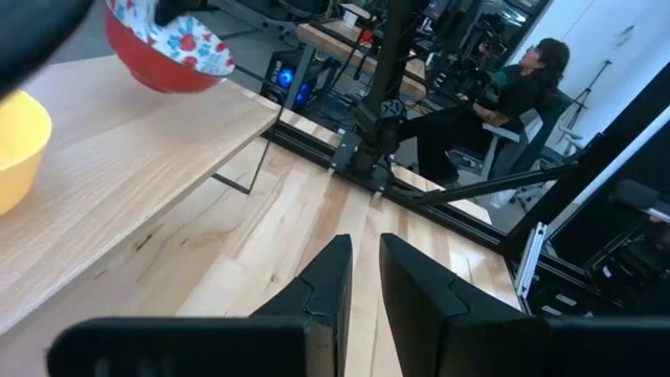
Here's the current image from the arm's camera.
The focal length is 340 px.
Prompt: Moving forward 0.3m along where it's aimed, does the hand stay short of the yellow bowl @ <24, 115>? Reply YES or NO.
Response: NO.

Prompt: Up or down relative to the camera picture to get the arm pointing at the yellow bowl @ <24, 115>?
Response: Up.

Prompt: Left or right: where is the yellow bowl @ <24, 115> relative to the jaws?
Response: Left.

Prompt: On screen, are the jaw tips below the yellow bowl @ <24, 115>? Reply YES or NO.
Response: YES.

